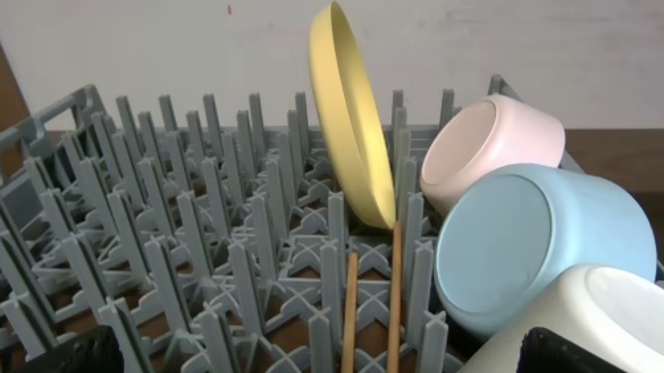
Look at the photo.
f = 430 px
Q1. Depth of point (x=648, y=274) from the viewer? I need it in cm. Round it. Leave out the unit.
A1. 20

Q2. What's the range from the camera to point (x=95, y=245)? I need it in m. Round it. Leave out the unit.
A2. 0.37

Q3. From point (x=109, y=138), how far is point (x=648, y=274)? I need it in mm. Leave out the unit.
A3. 490

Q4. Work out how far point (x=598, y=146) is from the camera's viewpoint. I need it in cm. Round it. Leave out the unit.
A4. 54

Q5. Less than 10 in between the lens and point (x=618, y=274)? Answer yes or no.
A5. yes

